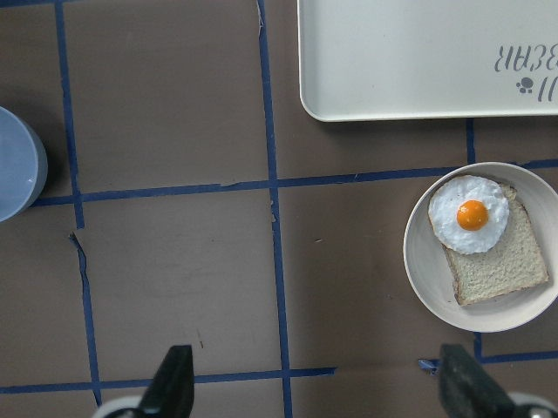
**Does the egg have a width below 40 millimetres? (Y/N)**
N

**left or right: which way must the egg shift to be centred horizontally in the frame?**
left

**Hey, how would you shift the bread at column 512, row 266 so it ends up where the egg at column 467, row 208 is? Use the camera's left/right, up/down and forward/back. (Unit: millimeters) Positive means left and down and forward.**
[61, -67, -18]

